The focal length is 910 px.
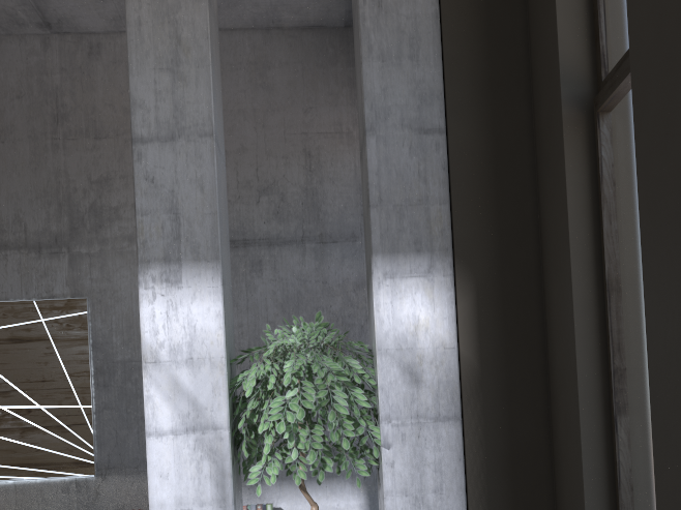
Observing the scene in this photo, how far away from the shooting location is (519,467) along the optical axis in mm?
4373

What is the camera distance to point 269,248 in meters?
8.03

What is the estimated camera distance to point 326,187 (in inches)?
321

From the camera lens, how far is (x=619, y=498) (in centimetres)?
380

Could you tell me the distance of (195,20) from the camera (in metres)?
4.78

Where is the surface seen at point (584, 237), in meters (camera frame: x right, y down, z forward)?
(1.09, -0.08, 4.09)

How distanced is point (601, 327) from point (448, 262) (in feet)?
2.90

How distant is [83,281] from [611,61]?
5202 millimetres

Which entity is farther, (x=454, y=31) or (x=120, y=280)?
(x=120, y=280)

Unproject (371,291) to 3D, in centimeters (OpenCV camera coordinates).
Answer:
(16, 19, 470)

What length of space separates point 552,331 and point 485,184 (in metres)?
0.82

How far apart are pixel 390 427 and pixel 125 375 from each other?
3983 millimetres

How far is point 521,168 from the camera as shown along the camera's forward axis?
4.67 meters

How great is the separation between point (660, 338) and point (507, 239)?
1.66m

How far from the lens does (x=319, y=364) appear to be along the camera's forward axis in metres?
4.42

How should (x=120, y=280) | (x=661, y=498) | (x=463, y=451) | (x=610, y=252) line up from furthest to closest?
1. (x=120, y=280)
2. (x=463, y=451)
3. (x=610, y=252)
4. (x=661, y=498)

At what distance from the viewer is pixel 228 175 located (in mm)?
8150

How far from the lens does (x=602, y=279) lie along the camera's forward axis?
13.3 feet

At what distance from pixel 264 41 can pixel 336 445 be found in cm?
457

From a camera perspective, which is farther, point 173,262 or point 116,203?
point 116,203

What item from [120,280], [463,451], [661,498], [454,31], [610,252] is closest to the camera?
[661,498]

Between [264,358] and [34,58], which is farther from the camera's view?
[34,58]

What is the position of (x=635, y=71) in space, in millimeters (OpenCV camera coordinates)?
(1024, -624, 3257)
